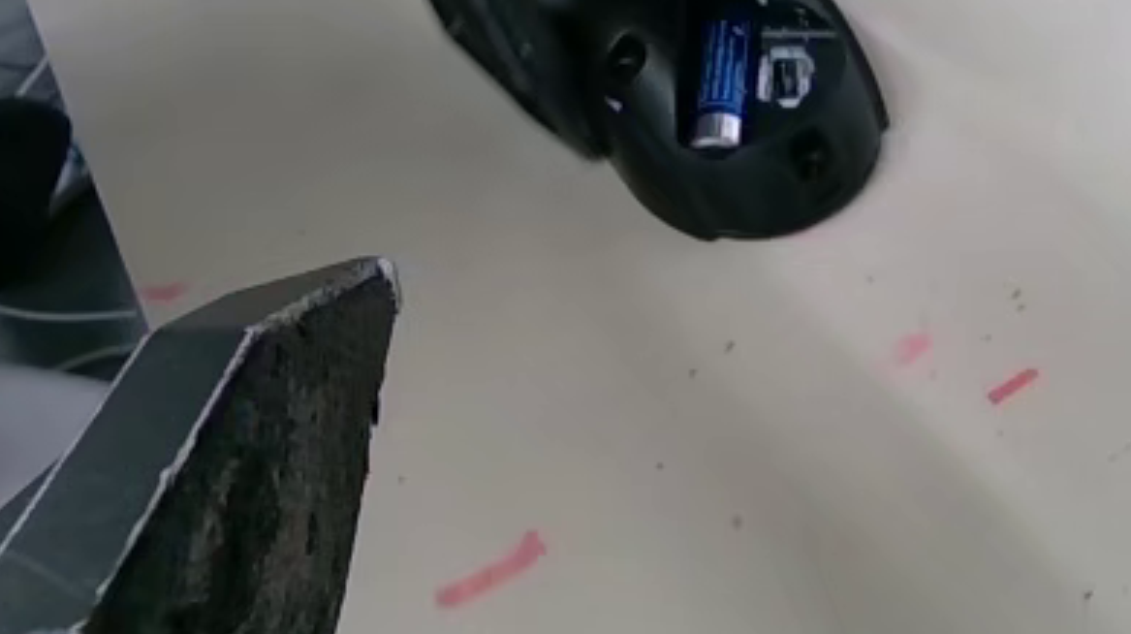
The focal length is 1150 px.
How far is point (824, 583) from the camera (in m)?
0.196
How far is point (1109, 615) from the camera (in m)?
0.188
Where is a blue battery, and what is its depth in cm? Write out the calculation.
Position in the image: (725, 33)
Edge pixels: (715, 148), (731, 18)
Size in the image = sqrt((731 - 715)^2 + (148 - 18)^2) = 131 px
True size: about 2.8 cm
Distance = focal length * true size / size in the image = 1150 * 2.8 / 131 = 24.6 cm
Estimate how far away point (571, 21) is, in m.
0.247
